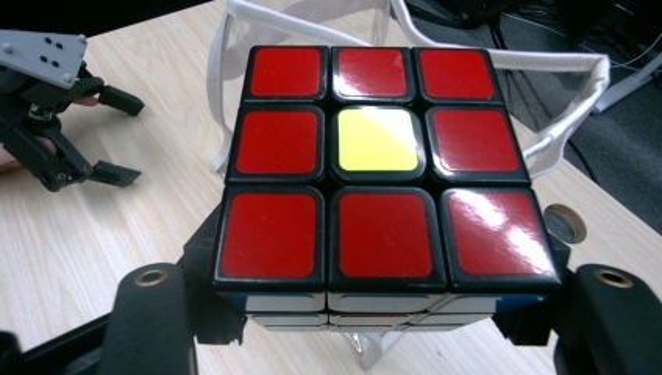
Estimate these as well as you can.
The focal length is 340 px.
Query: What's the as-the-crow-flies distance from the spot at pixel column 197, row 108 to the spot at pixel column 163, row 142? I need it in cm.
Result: 6.0cm.
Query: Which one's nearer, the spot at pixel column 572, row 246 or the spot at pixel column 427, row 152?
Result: The spot at pixel column 427, row 152.
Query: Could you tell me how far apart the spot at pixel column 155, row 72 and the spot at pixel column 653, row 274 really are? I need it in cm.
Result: 62.2cm.
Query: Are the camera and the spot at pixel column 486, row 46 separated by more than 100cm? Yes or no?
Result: Yes.
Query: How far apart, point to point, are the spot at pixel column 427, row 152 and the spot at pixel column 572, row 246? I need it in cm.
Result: 39.1cm.
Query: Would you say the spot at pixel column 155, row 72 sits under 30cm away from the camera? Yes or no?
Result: No.
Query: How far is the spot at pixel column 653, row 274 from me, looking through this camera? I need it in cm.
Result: 36.3cm.
